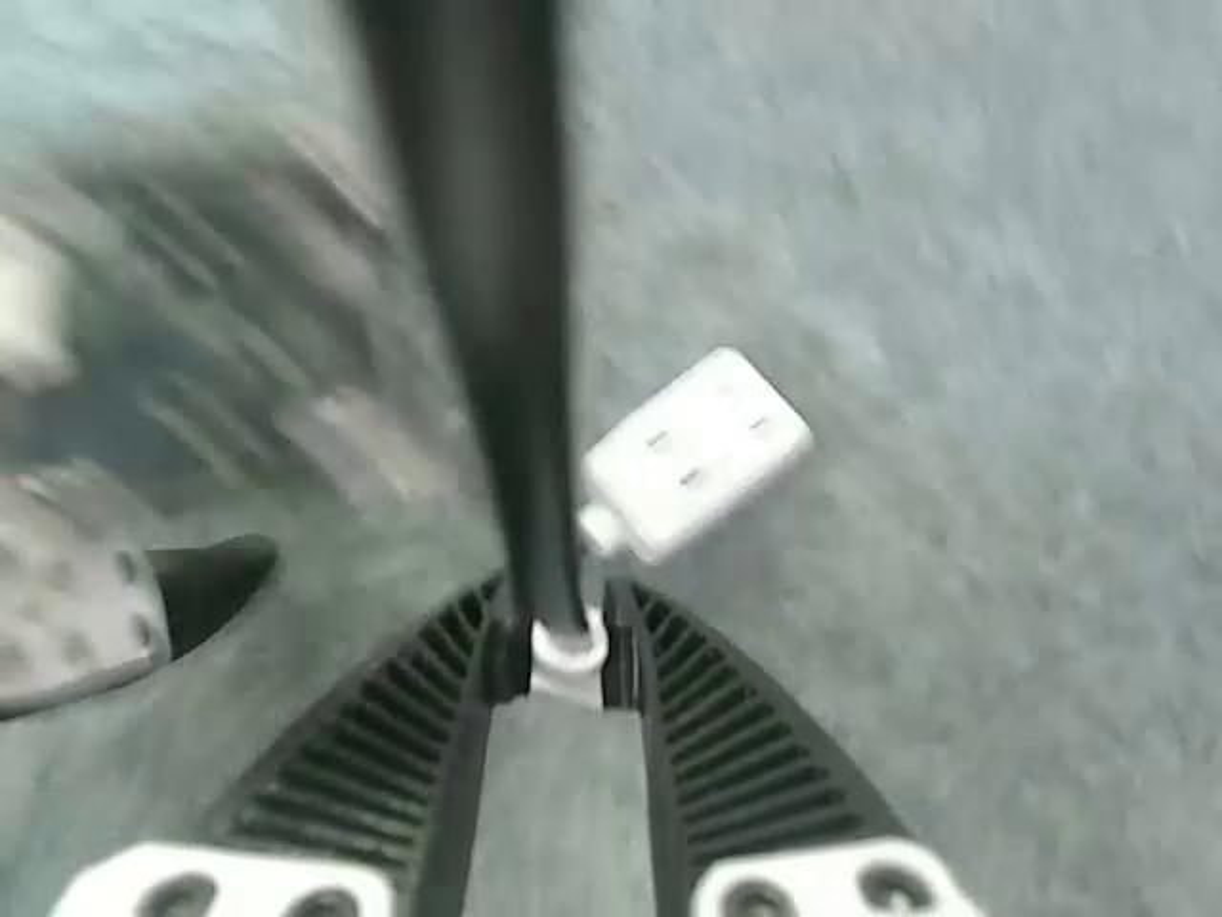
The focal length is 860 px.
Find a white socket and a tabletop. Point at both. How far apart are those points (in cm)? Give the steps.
White socket: pixel (692, 457), depth ≈ 19.9 cm
Tabletop: pixel (993, 287), depth ≈ 24.2 cm
Gap across the image ≈ 10.0 cm
Depth gap = 24.2 - 19.9 = 4.3 cm
Total distance = √(gap across the image² + depth gap²) = √(10.0² + 4.3²) = 10.9 cm
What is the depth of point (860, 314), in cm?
23.7
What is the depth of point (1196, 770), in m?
0.209
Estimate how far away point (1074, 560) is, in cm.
22.2
